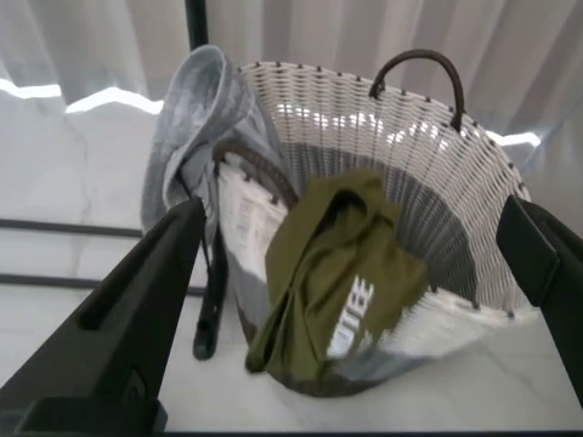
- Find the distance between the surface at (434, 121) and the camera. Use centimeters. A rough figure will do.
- 54 cm
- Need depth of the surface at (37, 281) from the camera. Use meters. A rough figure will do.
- 0.83 m
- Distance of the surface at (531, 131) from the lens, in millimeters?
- 1308 mm
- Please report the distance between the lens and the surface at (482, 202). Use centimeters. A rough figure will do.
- 51 cm
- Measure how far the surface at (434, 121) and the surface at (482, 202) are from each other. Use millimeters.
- 133 mm
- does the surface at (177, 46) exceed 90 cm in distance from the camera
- yep
